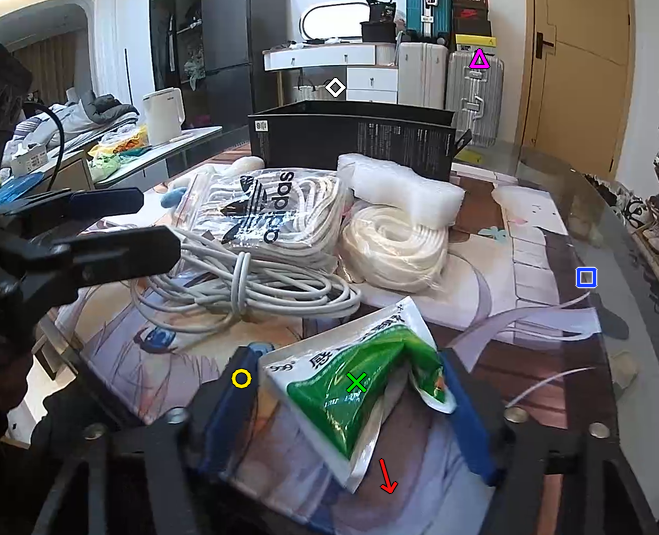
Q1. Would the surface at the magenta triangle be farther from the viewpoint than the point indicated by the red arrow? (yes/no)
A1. yes

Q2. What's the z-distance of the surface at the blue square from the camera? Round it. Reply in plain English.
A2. Looks like 0.19 meters.

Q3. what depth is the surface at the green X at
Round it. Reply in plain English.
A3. The depth is 0.11 meters.

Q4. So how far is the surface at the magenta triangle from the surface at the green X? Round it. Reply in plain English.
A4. Looks like 2.25 meters.

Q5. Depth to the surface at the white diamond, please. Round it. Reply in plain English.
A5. Close to 2.29 meters.

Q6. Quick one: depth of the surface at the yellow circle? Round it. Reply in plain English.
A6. That's 0.09 meters.

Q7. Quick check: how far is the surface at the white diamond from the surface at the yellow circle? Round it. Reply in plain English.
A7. My estimate is 2.69 meters.

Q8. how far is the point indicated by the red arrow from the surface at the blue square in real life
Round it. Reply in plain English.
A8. That's roughly 0.23 meters.

